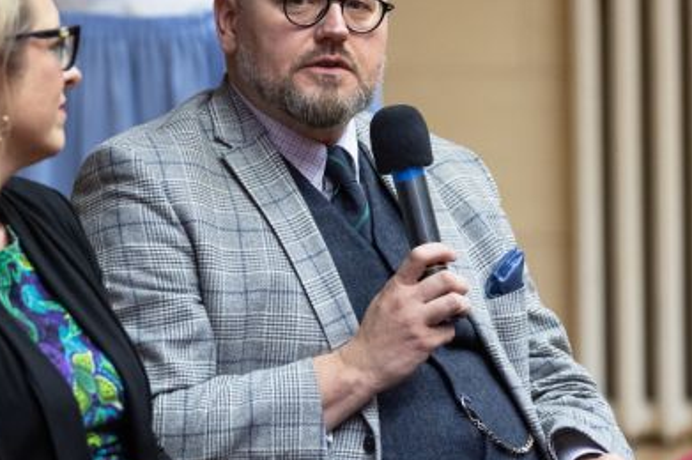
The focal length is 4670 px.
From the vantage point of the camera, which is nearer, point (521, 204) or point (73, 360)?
point (73, 360)

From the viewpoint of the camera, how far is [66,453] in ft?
14.5

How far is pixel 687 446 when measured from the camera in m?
12.0

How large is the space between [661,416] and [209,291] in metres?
6.66

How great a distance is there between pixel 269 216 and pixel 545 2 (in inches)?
249

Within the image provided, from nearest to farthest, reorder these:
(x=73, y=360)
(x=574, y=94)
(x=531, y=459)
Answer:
(x=73, y=360), (x=531, y=459), (x=574, y=94)

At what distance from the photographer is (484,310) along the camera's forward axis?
5585 millimetres

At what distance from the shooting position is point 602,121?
11.8 metres

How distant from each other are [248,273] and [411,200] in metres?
0.20

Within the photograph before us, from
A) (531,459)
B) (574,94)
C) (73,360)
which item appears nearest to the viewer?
(73,360)

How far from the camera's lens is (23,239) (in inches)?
186

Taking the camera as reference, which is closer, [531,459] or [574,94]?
[531,459]

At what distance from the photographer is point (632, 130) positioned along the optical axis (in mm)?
11529

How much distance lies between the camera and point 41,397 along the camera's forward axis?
4.40 meters

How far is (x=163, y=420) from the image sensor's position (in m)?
5.05

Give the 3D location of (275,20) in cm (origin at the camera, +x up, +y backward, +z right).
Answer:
(25, -557, -8)

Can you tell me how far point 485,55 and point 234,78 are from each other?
604 centimetres

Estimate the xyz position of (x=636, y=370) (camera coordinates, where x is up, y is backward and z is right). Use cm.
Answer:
(-35, -1174, 73)

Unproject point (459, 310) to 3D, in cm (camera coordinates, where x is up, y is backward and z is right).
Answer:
(-9, -515, 12)

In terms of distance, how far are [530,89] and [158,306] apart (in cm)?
660

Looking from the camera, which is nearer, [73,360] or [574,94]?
[73,360]

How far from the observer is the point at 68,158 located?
327 inches

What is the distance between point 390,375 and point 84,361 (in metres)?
0.56
